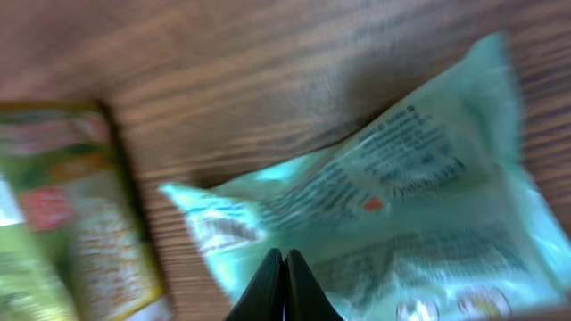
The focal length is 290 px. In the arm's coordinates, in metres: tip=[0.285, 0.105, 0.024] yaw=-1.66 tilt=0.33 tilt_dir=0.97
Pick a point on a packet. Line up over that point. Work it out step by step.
Packet: pixel (62, 172)
Going straight down, the gripper lands at: (303, 222)
Gap right in the picture ≈ -0.093 m
Gap up in the picture ≈ 0.023 m
Picture right, in the arm's axes = (cos(yaw), sin(yaw)) = (cos(-1.66), sin(-1.66)) = (-0.089, -0.996)
Picture up, in the arm's axes = (-sin(yaw), cos(yaw)) = (0.996, -0.089)
Move = gap right × picture right + gap up × picture up = -0.093 × (-0.089, -0.996) + 0.023 × (0.996, -0.089) = (0.031, 0.091) m
Goal = tip + move = (0.285, 0.105) + (0.031, 0.091) = (0.316, 0.196) m
Length of the move = √(0.031² + 0.091²) = 0.096 m
Lined up already (within 0.02 m)? 0.096 ≥ 0.02, so no
